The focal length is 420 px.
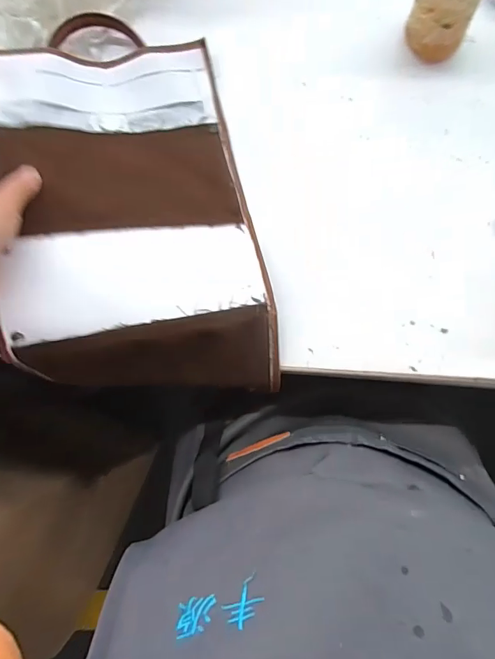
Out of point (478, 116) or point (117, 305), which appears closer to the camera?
point (117, 305)

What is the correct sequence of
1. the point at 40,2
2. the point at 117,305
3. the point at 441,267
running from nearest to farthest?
the point at 117,305
the point at 441,267
the point at 40,2

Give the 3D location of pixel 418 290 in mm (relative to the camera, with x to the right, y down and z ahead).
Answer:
(177, -42, 407)

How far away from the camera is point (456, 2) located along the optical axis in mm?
361

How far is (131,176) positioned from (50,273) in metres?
0.130

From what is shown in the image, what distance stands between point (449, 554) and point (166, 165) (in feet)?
1.346

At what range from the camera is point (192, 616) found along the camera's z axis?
18.7 centimetres

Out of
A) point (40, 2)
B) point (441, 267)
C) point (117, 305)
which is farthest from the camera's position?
point (40, 2)

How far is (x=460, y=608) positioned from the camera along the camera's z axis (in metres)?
0.174

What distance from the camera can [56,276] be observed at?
0.366 metres

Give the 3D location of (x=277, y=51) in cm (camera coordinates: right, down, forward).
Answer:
(3.5, -31.6, 45.0)

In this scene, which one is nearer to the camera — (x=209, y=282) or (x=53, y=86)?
(x=209, y=282)

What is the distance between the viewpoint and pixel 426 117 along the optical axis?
1.408ft

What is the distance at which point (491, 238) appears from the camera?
0.410 meters

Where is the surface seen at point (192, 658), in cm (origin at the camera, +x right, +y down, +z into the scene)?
(-2.0, 12.8, 17.4)

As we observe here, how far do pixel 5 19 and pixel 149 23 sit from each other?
0.456 feet

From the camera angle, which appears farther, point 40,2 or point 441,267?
point 40,2

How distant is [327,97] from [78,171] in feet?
0.894

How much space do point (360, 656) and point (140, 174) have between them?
0.416m

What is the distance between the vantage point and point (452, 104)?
42.9 centimetres

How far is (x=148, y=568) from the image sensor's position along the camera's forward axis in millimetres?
221

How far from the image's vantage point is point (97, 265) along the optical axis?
0.372 meters

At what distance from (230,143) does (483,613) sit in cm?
43.6
